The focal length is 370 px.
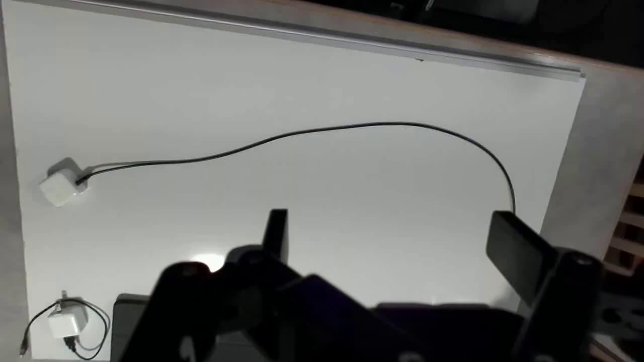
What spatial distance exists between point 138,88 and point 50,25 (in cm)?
13.7

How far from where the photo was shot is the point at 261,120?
58.4cm

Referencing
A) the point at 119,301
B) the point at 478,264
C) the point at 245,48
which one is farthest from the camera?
the point at 478,264

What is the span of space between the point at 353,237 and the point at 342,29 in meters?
0.343

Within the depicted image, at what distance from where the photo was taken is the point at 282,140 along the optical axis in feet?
1.954

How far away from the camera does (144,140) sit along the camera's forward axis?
574 mm

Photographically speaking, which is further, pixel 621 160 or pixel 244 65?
pixel 621 160

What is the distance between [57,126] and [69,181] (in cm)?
8.5

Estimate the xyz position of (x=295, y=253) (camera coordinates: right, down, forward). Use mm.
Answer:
(-49, 124, 652)

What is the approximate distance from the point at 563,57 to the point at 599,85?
0.298 ft

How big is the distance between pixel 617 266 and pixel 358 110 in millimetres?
647

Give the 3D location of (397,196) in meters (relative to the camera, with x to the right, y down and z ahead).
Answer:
(0.129, 0.024, 0.642)

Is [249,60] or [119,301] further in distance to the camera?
[119,301]

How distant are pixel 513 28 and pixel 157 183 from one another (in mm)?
684

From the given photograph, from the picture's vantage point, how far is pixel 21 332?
637mm

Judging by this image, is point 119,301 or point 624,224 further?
point 624,224

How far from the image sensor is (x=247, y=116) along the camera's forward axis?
58.0 cm

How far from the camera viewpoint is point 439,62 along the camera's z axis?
23.17 inches

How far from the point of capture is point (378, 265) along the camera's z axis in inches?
26.59

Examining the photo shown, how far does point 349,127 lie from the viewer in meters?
0.602

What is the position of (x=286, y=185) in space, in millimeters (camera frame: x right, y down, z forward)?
(-62, 4, 616)

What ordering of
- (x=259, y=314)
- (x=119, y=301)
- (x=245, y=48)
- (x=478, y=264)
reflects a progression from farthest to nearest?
1. (x=478, y=264)
2. (x=119, y=301)
3. (x=245, y=48)
4. (x=259, y=314)

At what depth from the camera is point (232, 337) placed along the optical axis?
0.674 metres
